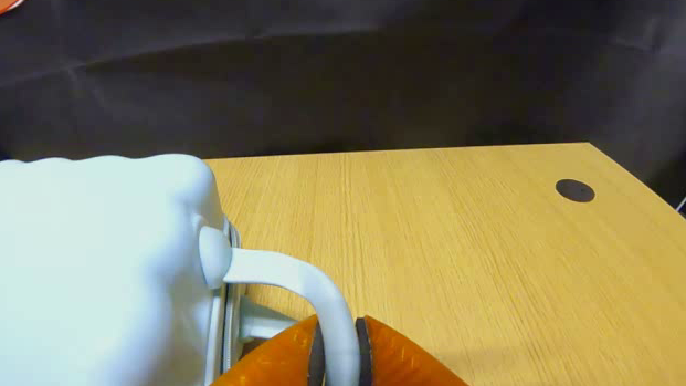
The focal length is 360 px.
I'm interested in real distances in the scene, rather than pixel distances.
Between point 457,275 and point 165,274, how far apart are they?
224mm

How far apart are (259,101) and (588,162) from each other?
465mm

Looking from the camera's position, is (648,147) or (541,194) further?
(648,147)

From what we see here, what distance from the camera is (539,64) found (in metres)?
0.384

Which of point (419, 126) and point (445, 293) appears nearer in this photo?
point (445, 293)

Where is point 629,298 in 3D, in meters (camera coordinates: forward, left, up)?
(0.212, -0.242, -0.107)

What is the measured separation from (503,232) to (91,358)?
0.328m

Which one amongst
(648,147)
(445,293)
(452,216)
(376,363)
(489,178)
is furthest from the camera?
(648,147)

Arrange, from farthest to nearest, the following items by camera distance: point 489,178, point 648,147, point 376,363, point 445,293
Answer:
1. point 648,147
2. point 489,178
3. point 445,293
4. point 376,363

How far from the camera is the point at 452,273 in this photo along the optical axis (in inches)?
10.62

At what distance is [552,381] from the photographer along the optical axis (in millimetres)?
169

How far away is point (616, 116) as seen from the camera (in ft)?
1.387

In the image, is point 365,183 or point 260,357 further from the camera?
point 365,183

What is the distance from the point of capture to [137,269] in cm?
10.6

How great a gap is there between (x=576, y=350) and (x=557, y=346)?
0.016 metres

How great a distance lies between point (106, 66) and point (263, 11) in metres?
0.234

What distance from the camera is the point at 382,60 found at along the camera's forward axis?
15.18 inches

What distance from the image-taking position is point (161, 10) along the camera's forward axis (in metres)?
0.331

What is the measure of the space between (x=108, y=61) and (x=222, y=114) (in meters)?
0.189

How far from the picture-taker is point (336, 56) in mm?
382

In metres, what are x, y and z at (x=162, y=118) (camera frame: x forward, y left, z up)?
(0.418, 0.244, 0.110)

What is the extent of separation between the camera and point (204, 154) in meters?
0.456

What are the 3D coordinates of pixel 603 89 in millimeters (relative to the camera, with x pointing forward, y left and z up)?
(397, -392, 170)
